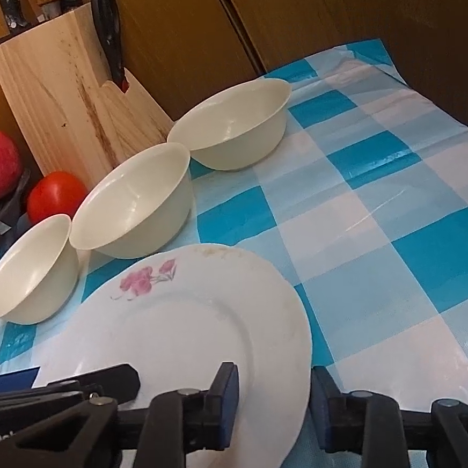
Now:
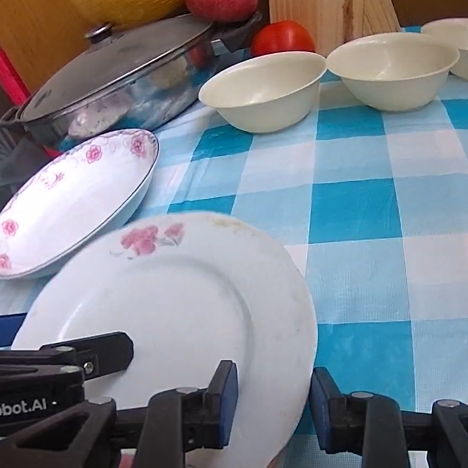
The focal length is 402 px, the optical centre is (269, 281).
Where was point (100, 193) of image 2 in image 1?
out of view
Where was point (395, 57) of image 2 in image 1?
[144, 182]
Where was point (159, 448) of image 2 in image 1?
on the gripper
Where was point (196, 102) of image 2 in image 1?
hidden
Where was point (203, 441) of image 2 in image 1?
on the gripper
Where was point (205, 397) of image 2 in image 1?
on the gripper
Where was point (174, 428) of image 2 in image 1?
on the gripper
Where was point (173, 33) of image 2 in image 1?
out of view
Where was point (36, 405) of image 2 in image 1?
on the gripper
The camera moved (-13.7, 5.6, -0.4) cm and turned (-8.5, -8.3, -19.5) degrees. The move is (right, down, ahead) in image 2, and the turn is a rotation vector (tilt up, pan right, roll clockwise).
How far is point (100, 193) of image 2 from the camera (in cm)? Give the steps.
Match in image 1: out of view, so can't triangulate
Estimated depth ~ 33.5 cm
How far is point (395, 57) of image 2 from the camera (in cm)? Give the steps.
Match in image 1: (144, 182)
Lens distortion: too large to triangulate
Estimated depth ~ 32.1 cm
